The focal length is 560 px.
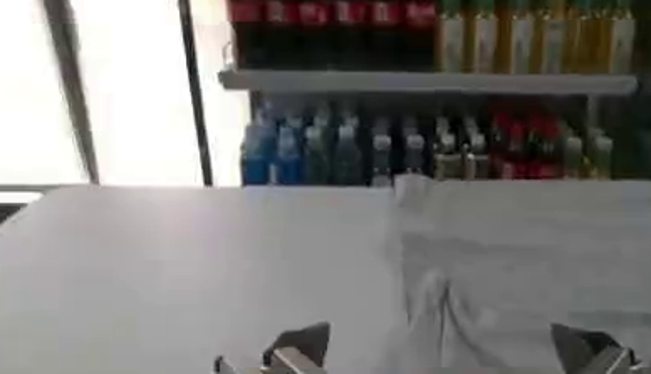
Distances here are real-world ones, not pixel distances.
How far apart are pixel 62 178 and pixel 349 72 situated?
142.7 centimetres

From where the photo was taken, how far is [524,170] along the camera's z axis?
1.196 metres

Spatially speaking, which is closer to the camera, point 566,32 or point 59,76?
point 566,32

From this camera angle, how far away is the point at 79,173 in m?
2.106

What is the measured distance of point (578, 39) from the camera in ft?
3.632

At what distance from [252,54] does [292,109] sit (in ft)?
0.790

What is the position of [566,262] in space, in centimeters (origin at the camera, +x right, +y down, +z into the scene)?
(15.7, 4.9, 34.2)

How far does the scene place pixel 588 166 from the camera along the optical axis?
1.199 meters

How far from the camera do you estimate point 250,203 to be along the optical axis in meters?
0.448

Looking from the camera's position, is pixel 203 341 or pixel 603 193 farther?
pixel 603 193

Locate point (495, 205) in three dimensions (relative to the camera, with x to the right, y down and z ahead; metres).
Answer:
(0.135, 0.014, 0.422)

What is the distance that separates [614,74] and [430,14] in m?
0.416

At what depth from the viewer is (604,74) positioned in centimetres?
111.3

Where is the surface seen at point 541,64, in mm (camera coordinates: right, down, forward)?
(458, -261, 1126)

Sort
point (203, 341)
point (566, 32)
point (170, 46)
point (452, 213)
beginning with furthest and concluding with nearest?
1. point (170, 46)
2. point (566, 32)
3. point (452, 213)
4. point (203, 341)

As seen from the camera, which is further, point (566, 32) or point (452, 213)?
point (566, 32)

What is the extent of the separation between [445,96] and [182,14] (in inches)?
25.76

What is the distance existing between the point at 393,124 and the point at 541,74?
371mm

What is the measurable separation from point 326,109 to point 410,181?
3.022 ft

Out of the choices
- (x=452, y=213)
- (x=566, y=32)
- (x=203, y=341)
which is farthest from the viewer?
(x=566, y=32)

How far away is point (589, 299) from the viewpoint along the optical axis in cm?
30.5

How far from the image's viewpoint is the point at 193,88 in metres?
1.119

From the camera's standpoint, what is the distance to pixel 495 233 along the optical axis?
381mm
